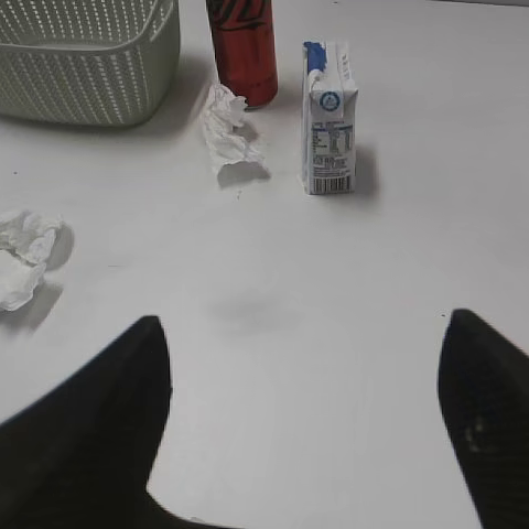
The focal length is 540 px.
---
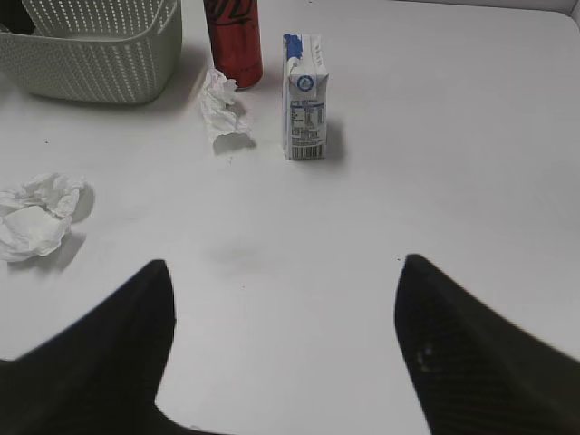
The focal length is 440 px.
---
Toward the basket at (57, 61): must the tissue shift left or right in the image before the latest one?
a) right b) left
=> b
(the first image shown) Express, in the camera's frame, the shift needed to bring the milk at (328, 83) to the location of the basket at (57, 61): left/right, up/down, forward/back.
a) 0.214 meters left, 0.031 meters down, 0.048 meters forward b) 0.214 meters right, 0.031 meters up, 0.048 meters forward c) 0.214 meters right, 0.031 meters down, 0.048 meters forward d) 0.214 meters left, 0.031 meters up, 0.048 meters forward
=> d
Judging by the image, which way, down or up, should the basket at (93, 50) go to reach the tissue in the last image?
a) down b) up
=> a
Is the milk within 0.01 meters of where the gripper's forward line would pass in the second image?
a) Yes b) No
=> b
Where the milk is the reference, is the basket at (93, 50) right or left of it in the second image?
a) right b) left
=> b
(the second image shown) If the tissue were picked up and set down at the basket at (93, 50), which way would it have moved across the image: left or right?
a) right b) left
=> b
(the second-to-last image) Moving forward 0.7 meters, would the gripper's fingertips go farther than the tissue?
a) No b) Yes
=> b
